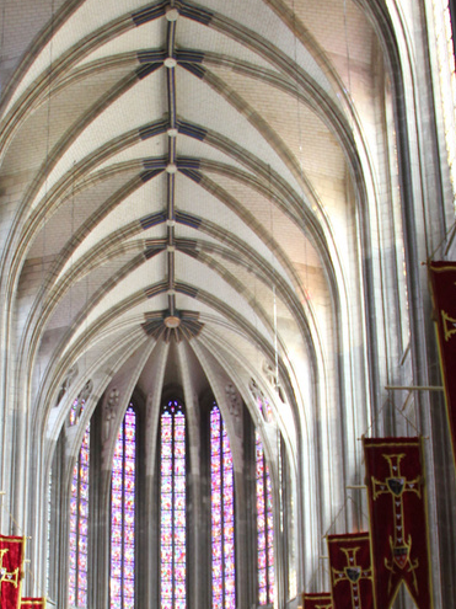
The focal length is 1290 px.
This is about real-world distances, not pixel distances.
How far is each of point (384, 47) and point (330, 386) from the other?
1237cm

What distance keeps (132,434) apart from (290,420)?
8.10 metres

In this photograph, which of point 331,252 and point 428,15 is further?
point 331,252

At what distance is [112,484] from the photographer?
46.0 meters

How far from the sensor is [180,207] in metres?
38.8

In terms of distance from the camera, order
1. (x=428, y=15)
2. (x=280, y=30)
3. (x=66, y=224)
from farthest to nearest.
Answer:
1. (x=66, y=224)
2. (x=280, y=30)
3. (x=428, y=15)

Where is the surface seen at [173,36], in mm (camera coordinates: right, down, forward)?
(-1348, -6548, 32515)

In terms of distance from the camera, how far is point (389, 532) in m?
18.8

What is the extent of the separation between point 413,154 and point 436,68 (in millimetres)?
1557

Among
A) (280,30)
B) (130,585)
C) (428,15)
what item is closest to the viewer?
(428,15)

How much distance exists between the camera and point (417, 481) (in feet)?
63.3

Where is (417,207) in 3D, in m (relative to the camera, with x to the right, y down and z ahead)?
(3.42, -1.74, 23.90)

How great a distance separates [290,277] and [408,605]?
14.8m

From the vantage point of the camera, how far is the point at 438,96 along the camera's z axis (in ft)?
78.1

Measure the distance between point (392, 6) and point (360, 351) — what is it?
9.25 metres

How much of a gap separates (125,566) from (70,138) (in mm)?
18202

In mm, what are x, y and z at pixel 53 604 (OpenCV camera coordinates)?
(-5751, 9879, 41753)

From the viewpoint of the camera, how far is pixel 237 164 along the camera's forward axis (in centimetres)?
3591

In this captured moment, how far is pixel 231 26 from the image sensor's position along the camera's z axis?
103 ft

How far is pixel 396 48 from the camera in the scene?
25342mm

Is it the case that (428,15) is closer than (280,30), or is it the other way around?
(428,15)

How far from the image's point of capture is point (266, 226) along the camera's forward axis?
37.1 meters

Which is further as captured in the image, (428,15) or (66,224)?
(66,224)
